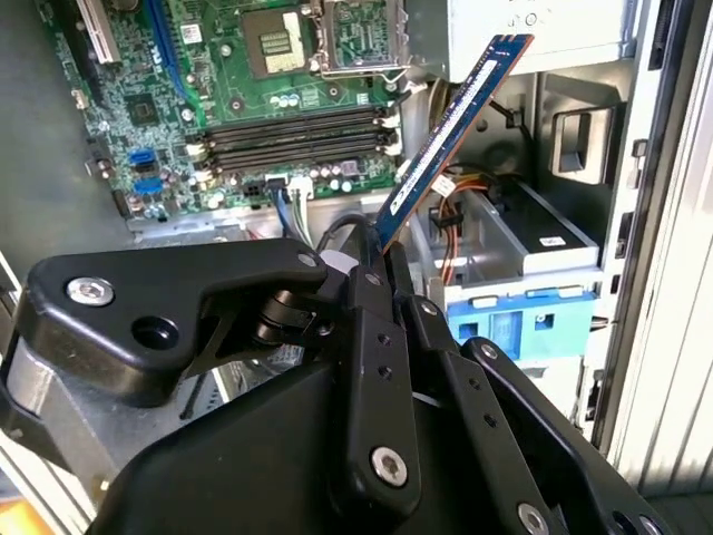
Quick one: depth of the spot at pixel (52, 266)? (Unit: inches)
2.7

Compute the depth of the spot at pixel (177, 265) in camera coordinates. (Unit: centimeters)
8.4

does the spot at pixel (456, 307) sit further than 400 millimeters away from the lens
no

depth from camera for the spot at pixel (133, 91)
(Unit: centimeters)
32.8

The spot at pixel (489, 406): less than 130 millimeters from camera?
yes

